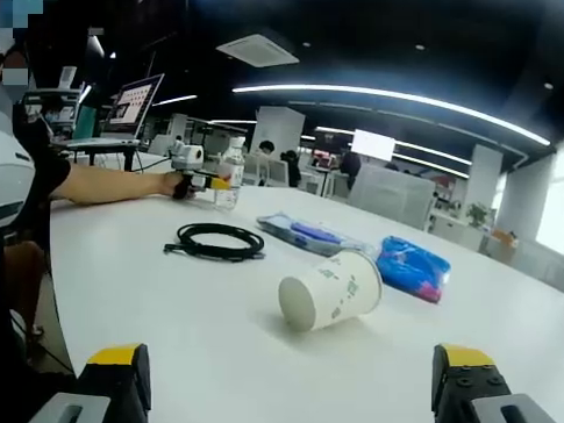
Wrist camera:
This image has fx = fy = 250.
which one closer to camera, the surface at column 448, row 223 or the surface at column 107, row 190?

surface at column 107, row 190

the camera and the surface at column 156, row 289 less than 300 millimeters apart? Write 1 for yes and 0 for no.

1

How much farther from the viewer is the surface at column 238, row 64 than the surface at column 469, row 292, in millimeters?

3638

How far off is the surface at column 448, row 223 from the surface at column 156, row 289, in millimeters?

3262

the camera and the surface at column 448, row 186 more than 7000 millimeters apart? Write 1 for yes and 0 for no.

0

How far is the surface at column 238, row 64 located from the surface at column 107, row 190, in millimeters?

4512

